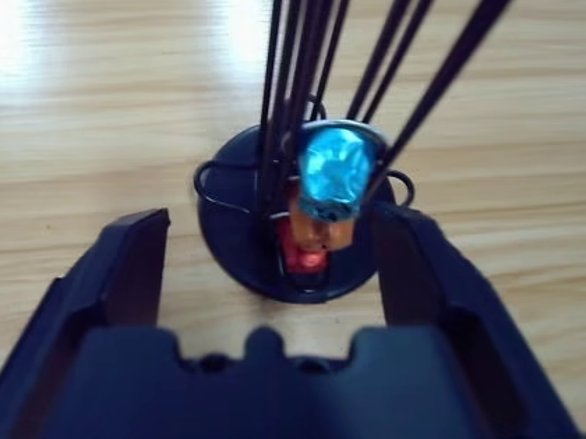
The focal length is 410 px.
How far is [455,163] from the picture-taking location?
0.26m

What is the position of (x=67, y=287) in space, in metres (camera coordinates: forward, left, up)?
(0.078, 0.044, -0.013)

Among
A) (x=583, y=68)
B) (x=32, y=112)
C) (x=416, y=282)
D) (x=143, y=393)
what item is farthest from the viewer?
(x=583, y=68)

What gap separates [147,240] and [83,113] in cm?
17.5

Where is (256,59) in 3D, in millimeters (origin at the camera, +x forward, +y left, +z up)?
(273, 24, 105)

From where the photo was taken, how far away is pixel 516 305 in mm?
233

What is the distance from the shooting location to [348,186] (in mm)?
131

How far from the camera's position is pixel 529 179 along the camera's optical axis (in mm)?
268

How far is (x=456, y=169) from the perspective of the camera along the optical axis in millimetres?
262

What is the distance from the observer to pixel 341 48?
0.942 ft

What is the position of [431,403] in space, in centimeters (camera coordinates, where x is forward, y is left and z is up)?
(4.9, -1.6, -2.2)

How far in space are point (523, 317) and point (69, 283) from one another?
231mm

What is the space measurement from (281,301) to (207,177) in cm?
7.8

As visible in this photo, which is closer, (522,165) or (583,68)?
(522,165)

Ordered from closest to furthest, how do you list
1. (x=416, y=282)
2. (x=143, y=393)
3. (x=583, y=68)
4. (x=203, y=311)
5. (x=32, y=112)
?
(x=143, y=393) → (x=416, y=282) → (x=203, y=311) → (x=32, y=112) → (x=583, y=68)

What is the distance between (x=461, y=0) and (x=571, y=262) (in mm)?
205

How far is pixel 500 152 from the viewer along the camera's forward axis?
272 millimetres

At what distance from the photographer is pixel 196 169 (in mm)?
220

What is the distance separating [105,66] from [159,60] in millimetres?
33

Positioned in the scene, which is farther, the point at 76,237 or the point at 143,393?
the point at 76,237

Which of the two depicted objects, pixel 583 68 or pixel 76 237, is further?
pixel 583 68

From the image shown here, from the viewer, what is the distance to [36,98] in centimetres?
23.6

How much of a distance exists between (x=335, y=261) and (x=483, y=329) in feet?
0.48
